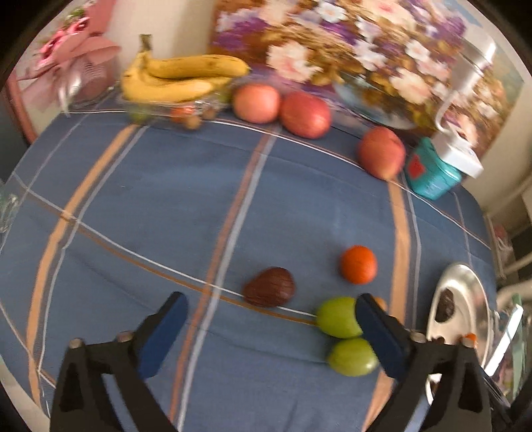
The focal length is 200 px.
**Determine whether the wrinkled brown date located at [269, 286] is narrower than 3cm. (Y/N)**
N

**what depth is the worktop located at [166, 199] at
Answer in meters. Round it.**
About 0.20m

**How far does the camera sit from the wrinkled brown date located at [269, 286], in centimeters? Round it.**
About 16cm

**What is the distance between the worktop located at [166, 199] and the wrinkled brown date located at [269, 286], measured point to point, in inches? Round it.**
About 6in

